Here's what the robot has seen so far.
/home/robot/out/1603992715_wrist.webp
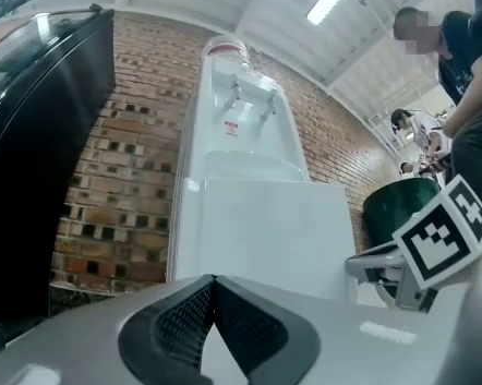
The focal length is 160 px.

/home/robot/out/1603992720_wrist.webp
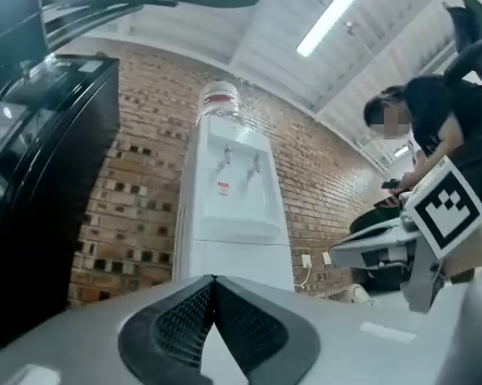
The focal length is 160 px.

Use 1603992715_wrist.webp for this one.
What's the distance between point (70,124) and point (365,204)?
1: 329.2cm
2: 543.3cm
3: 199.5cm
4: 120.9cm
3
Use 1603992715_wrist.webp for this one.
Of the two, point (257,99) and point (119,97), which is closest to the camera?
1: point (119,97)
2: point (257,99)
2
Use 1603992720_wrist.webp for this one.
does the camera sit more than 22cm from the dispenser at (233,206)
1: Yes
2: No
1
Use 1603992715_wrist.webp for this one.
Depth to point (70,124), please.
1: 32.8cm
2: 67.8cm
1
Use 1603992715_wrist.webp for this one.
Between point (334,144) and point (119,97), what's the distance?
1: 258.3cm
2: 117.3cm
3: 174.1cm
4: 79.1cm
3
